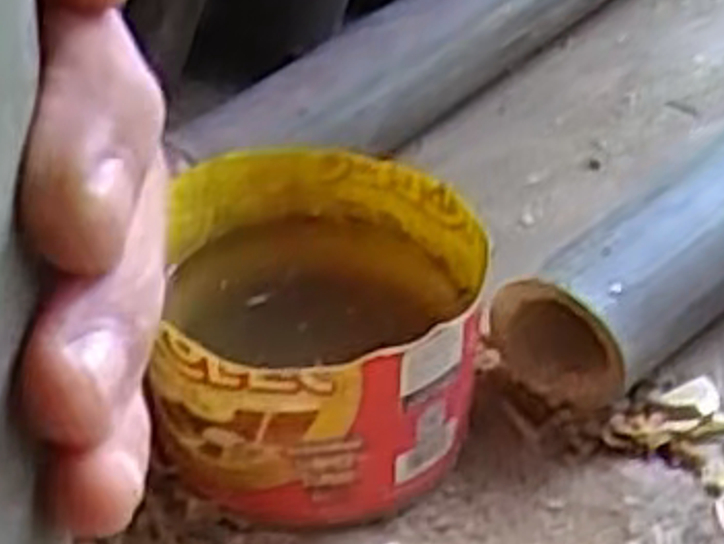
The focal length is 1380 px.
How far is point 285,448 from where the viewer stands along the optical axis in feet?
1.815

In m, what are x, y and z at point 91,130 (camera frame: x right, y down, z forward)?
(-0.032, -0.016, 0.161)

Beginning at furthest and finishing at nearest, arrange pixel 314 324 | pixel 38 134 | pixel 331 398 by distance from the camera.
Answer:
pixel 314 324 > pixel 331 398 > pixel 38 134

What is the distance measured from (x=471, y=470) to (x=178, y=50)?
1.101 ft

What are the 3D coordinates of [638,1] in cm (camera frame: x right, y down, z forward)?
(16.6, -16.3, 84.4)

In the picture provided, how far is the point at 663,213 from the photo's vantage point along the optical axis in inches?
24.24

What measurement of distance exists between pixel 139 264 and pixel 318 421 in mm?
378

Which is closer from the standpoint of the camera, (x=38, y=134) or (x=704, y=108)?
(x=38, y=134)

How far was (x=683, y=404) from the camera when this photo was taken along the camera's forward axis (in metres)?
0.619

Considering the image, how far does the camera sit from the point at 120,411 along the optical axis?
0.166 metres

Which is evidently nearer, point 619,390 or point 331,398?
point 331,398

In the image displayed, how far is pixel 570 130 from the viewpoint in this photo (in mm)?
765

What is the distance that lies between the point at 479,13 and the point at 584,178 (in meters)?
0.104

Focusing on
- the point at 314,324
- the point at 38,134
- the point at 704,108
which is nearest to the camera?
the point at 38,134

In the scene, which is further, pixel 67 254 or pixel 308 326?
pixel 308 326

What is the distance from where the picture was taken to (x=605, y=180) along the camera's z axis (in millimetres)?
744

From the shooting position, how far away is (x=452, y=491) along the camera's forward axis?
1.967 feet

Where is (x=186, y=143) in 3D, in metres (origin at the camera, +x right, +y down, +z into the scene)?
(-0.087, -0.064, 0.683)

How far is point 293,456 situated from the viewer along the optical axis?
556 millimetres

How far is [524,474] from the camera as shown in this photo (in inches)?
23.94

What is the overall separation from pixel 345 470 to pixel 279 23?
36.1 centimetres

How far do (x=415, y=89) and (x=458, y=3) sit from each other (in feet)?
0.183

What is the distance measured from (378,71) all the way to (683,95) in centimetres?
18.7
